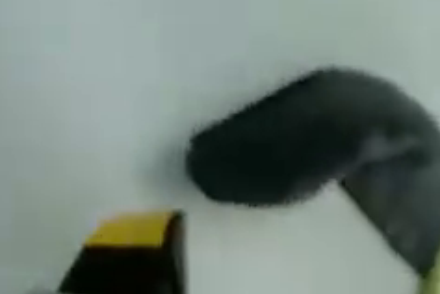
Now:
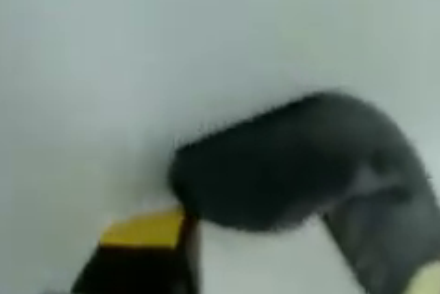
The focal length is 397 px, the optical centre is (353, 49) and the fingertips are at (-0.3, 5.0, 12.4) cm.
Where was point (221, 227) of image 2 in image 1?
[238, 205]
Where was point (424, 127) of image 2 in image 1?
[438, 92]
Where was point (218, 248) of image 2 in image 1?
[238, 225]
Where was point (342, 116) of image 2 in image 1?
[346, 89]
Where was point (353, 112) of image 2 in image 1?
[357, 84]
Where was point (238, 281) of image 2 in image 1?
[263, 256]
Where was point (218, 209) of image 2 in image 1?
[233, 189]
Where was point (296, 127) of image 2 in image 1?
[302, 105]
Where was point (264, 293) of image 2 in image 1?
[294, 265]
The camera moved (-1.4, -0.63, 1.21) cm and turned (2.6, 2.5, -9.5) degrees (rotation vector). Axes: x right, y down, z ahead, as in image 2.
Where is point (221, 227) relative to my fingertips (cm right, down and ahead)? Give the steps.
Match in image 1: (238, 205)
Lens distortion: too large to triangulate
Depth by eye ≈ 15.3 cm
Right of the camera ≈ -5.7 cm
Down from the camera ≈ 7.7 cm
From the fingertips = (right, down, depth) - fingertips = (-5.7, 7.7, 15.3) - (-0.3, 5.0, 12.4) = (-5.4, 2.7, 2.9) cm
If I closed now, would that point be between the fingertips? no
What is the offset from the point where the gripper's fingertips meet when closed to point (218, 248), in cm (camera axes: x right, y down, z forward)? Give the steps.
Match in image 1: (238, 225)
Lens distortion: too large to triangulate
Depth by eye ≈ 15.0 cm
Right of the camera ≈ -5.9 cm
Down from the camera ≈ 8.7 cm
From the fingertips = (right, down, depth) - fingertips = (-5.9, 8.7, 15.0) - (-0.3, 5.0, 12.4) = (-5.6, 3.7, 2.6) cm
If I closed now, would that point be between the fingertips? no
